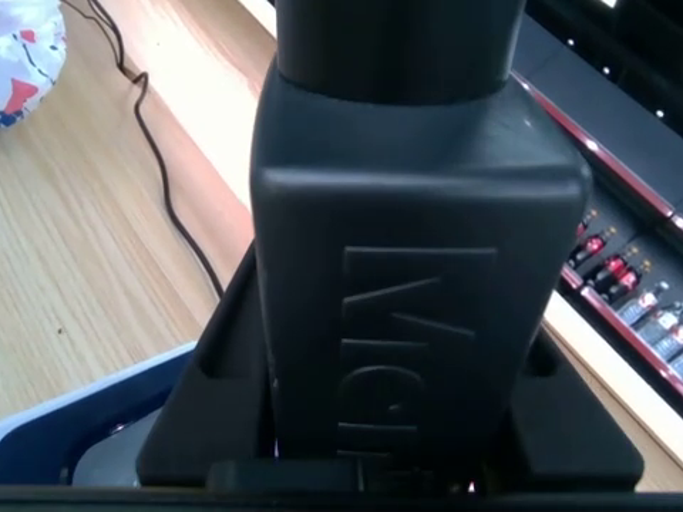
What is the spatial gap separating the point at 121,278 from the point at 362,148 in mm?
253

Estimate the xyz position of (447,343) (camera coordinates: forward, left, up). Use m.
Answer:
(0.063, -0.014, -0.012)

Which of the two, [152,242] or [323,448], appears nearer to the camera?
[323,448]

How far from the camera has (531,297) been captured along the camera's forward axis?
0.059 m

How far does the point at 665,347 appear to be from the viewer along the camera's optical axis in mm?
1830

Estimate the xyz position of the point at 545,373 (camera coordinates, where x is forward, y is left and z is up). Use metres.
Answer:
(0.085, -0.037, -0.021)

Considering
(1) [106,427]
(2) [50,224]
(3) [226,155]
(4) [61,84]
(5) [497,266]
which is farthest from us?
(3) [226,155]

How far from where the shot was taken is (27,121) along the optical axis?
31.0cm

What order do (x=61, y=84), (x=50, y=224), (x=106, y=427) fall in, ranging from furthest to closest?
(x=61, y=84), (x=50, y=224), (x=106, y=427)

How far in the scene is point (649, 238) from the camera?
1.939 m

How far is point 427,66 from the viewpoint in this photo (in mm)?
57

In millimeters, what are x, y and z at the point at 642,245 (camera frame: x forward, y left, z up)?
(1937, -1228, 43)

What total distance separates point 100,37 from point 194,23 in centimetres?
11.7

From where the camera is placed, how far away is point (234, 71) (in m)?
0.575

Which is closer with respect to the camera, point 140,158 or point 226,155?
point 140,158

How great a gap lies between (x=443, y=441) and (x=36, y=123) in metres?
0.352

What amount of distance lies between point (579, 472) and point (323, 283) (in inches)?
1.76

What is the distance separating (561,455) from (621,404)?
0.332 metres

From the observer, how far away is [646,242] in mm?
1938

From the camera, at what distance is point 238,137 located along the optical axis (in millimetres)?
564

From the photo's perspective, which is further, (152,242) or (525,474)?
(152,242)

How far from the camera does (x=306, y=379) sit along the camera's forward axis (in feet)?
0.223

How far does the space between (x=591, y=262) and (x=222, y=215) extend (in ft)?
6.178
